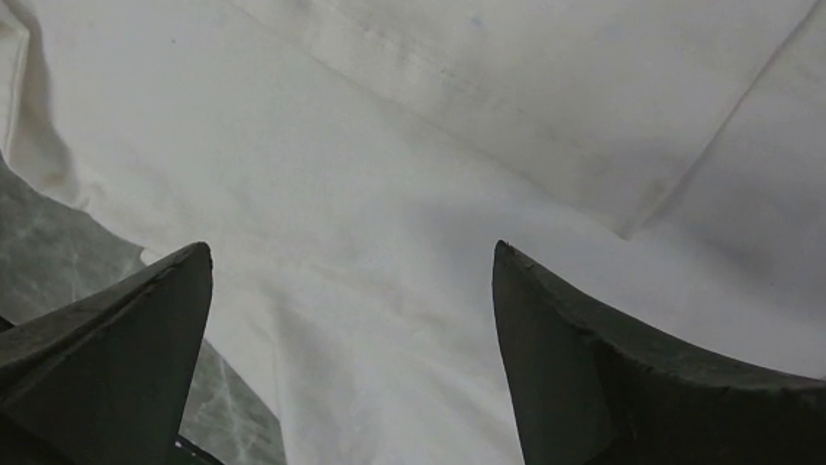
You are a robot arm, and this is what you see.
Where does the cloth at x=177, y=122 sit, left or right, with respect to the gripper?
left
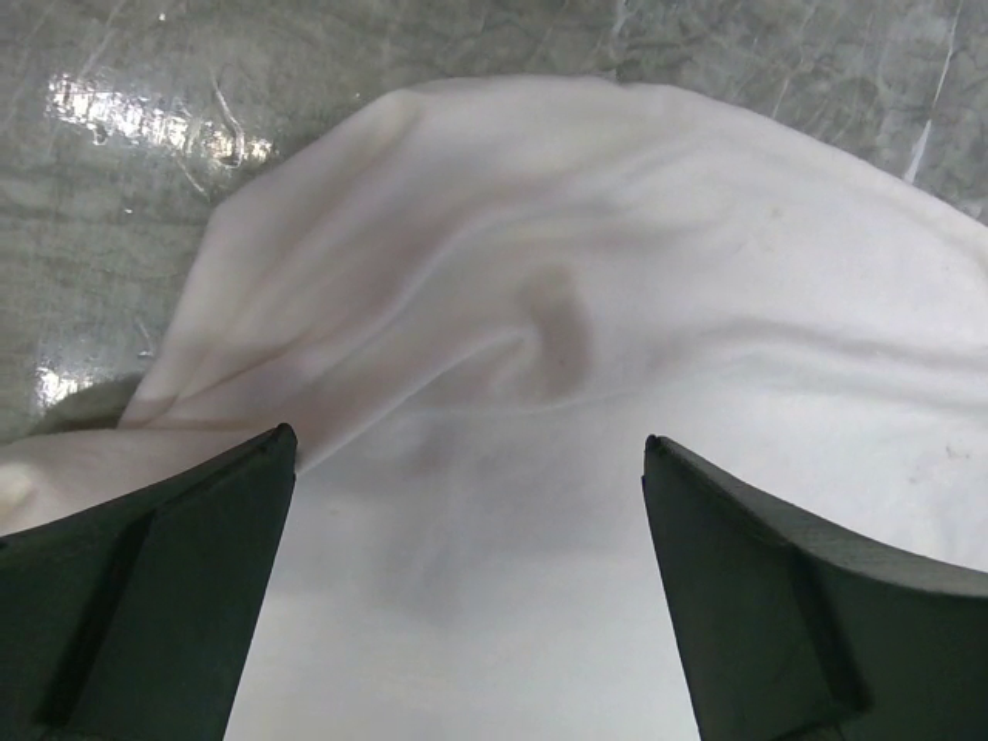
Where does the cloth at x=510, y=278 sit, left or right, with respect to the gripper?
right
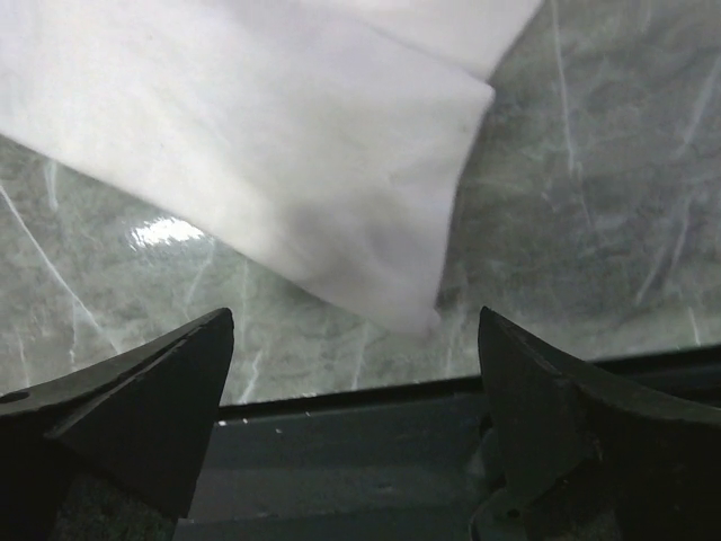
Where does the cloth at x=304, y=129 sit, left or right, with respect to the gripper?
left
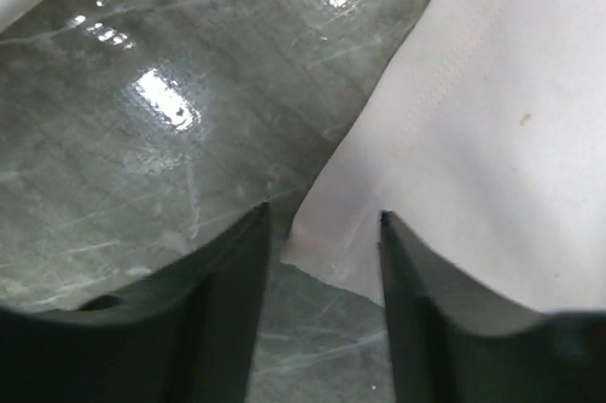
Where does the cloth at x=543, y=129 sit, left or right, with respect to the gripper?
right
